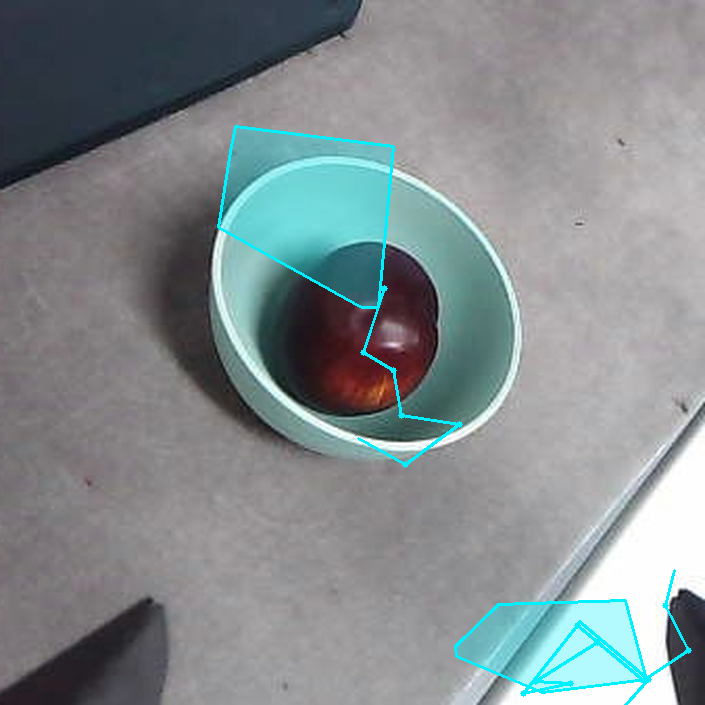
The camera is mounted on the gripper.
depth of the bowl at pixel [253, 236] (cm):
36.1
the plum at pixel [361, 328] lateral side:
left
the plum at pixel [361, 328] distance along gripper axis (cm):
22.1
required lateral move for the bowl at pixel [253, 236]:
left
